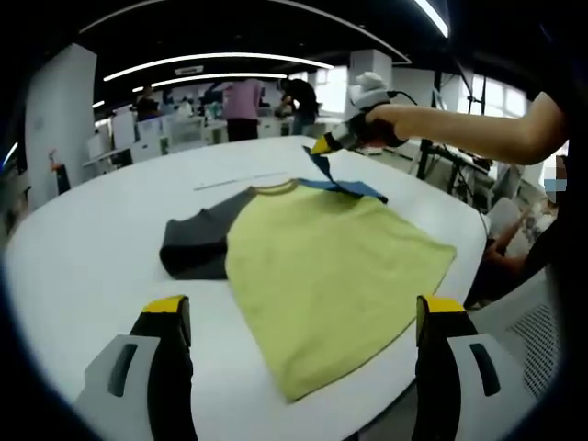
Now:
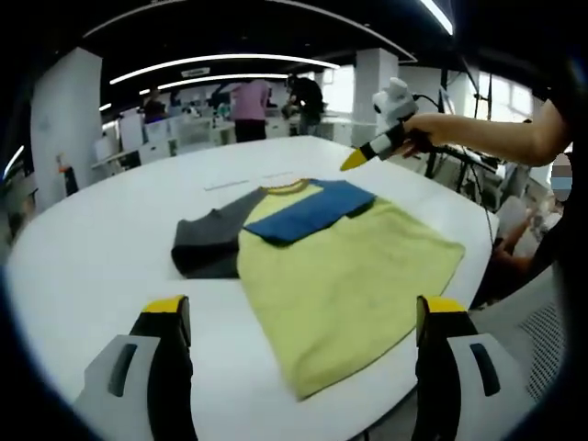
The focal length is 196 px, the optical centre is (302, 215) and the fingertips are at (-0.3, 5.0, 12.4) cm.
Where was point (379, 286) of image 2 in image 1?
[368, 288]
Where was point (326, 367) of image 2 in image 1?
[315, 370]
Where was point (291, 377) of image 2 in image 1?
[280, 379]
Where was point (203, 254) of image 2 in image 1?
[192, 255]
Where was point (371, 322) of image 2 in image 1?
[359, 325]
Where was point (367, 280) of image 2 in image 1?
[356, 282]
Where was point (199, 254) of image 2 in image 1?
[188, 254]
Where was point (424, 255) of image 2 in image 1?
[413, 257]
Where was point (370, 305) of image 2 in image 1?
[359, 308]
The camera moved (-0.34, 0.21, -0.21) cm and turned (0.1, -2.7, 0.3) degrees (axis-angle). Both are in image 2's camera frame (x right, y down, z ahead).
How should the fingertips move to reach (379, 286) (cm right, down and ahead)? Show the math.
In image 1: (368, 288)
Lens distortion: small
Without the rotation = (368, 288) rotated by (-0.1, 2.7, -0.3) degrees = (379, 289)
Shift in y = 289 − 286 = 3 px, too small to triangulate
Depth by eye ≈ 23.6 cm
Right of the camera ≈ 10.4 cm
Down from the camera ≈ 9.4 cm
Offset = (right, down, depth) − fingertips = (10.4, 9.4, 23.6) − (-0.3, 5.0, 12.4) = (10.7, 4.4, 11.2) cm
Between the fingers? no
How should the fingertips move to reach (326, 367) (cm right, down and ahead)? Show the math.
In image 1: (315, 370)
Lens distortion: too large to triangulate
Depth by eye ≈ 14.6 cm
Right of the camera ≈ 2.4 cm
Down from the camera ≈ 14.7 cm
Offset = (right, down, depth) − fingertips = (2.4, 14.7, 14.6) − (-0.3, 5.0, 12.4) = (2.7, 9.7, 2.2) cm
Between the fingers? no
